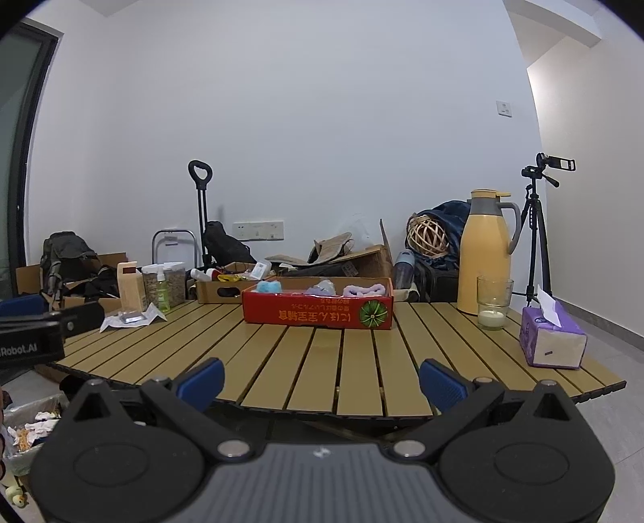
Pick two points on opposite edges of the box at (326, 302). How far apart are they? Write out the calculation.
True size ≈ 32.0 cm
Edges: (242, 301), (392, 303)
Size in the image = √((392 − 242)² + (303 − 301)²) = 150 px
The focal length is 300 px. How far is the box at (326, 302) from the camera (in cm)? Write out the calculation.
Distance from the camera = focal length × true size ÷ size in the image = 300 × 32.0 ÷ 150 = 64.0 cm
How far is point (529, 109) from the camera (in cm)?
111.3
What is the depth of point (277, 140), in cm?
129.6
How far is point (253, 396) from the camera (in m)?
0.36
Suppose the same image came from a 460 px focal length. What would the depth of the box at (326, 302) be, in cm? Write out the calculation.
Distance from the camera = focal length × true size ÷ size in the image = 460 × 32.0 ÷ 150 = 98.1 cm
